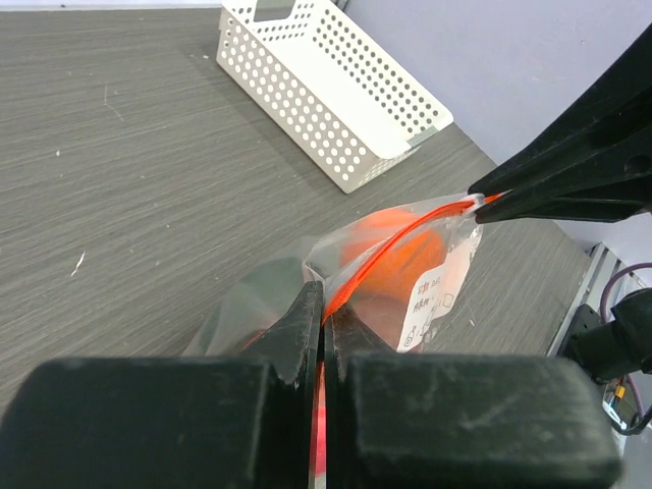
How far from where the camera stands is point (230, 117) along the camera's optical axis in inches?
19.77

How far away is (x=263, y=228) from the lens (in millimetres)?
428

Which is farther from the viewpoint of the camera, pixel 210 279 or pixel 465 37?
pixel 465 37

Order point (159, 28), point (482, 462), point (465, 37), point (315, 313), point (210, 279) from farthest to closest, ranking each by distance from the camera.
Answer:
point (465, 37), point (159, 28), point (210, 279), point (315, 313), point (482, 462)

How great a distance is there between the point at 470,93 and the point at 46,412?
0.863 m

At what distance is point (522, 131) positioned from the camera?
74.6 centimetres

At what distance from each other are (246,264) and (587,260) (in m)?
0.608

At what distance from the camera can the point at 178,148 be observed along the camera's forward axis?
0.440 metres

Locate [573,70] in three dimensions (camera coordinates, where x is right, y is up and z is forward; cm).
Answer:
(41.2, 29.3, 65.9)

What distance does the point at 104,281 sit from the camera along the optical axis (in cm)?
32.8

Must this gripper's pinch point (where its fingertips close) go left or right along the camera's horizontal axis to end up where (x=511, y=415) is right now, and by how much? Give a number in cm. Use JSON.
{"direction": "right", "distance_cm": 1.7}

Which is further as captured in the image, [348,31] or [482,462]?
[348,31]

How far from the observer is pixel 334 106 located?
60.4 centimetres

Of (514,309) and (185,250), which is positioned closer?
(185,250)

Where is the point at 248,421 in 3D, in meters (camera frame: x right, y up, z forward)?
(-0.007, -0.015, 0.034)

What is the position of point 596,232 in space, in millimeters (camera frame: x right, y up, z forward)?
(509, 25, 744)

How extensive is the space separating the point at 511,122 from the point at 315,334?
30.90 inches

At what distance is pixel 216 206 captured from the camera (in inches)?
16.45

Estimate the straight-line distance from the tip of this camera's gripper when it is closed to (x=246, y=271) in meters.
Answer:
0.253

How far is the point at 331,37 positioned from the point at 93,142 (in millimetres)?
410

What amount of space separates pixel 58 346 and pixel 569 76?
0.797 m

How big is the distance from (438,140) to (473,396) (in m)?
0.716

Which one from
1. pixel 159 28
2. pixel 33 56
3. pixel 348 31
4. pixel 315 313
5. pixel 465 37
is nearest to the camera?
pixel 315 313

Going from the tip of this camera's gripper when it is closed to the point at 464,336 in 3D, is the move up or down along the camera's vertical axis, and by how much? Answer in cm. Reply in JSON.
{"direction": "down", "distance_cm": 8.9}

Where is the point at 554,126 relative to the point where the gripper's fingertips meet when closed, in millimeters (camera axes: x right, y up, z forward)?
(113, 75, 42)

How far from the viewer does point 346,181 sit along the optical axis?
49.9 cm

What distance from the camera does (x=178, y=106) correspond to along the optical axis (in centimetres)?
47.5
